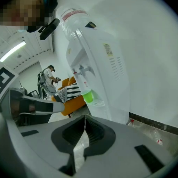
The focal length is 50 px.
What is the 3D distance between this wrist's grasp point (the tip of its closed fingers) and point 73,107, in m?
0.789

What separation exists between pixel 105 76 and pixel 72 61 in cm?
22.8

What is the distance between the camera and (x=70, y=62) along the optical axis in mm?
337

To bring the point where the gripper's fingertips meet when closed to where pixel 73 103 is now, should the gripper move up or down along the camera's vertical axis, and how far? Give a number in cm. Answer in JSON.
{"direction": "down", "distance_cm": 16.9}

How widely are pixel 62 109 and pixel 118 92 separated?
0.929 feet

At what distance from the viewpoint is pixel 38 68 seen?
217.3 centimetres

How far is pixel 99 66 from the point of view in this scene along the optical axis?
0.625 feet

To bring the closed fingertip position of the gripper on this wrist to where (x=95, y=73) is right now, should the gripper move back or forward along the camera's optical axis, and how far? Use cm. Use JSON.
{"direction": "forward", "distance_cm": 10.1}

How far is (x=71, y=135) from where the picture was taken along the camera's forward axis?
61 millimetres

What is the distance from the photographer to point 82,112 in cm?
96.8

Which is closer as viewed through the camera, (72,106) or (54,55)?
(72,106)

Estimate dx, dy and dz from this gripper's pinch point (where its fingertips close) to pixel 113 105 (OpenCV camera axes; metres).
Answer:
(0.139, 0.028, 0.149)

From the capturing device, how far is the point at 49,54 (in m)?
2.251

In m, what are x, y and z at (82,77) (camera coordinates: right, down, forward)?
(-0.044, -0.087, 0.374)

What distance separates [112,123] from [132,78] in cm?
42.0

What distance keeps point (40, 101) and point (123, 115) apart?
1.680ft

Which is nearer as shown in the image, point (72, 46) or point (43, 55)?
point (72, 46)

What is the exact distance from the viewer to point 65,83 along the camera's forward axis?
2.088 meters

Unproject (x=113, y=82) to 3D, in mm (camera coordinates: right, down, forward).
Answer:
(121, -30, 244)

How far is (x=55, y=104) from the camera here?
107mm

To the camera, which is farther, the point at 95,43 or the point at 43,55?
the point at 43,55

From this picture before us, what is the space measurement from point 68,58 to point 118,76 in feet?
1.145

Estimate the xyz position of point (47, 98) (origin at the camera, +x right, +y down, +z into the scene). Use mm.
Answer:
(-2374, 559, 2448)

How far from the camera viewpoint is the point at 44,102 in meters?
0.086

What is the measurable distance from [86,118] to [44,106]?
0.090m

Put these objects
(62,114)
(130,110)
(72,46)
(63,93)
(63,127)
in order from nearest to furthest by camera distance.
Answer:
1. (63,127)
2. (72,46)
3. (130,110)
4. (63,93)
5. (62,114)

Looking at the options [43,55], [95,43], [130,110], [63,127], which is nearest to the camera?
[63,127]
